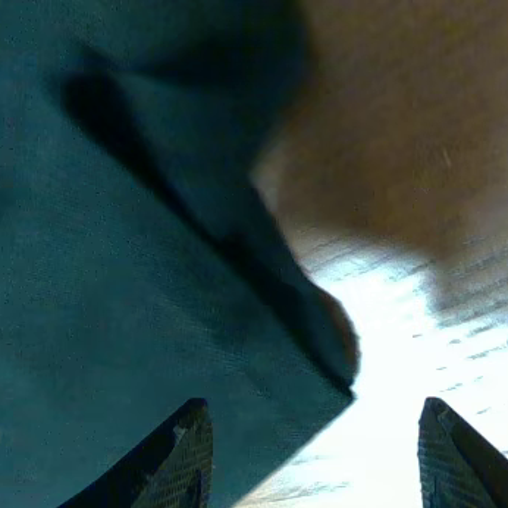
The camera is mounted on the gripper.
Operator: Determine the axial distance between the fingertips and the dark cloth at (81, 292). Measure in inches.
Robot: 1.8
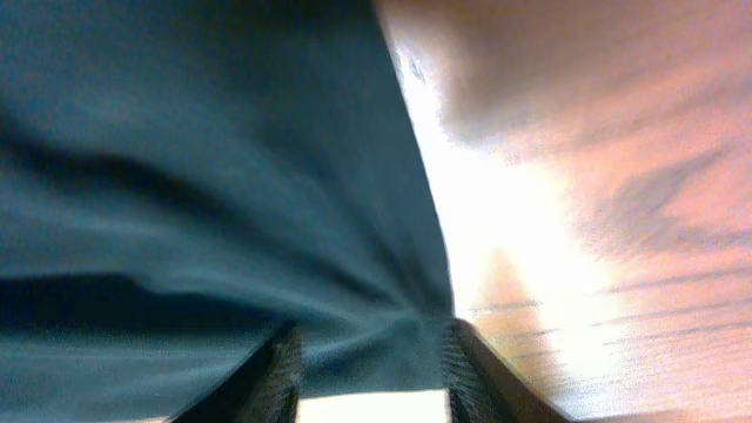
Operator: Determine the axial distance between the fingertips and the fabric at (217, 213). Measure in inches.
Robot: 1.6
